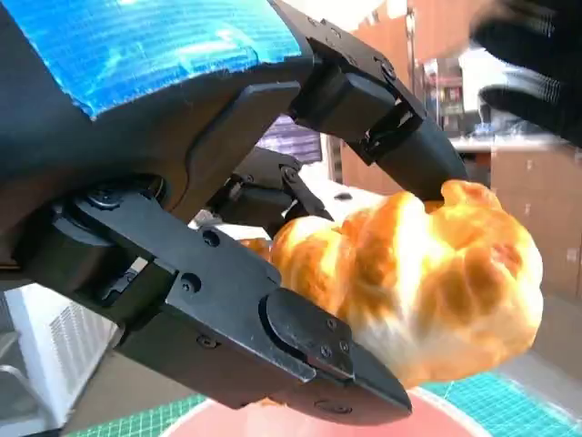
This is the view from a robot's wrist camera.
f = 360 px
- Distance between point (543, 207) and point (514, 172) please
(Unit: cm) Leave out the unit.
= 28.8
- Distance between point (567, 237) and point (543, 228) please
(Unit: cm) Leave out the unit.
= 14.4
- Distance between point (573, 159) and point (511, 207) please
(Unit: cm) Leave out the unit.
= 44.2
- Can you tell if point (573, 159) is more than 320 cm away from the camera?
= No
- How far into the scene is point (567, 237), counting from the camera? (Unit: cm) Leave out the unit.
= 173.6
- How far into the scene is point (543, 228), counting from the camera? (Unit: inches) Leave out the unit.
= 73.7
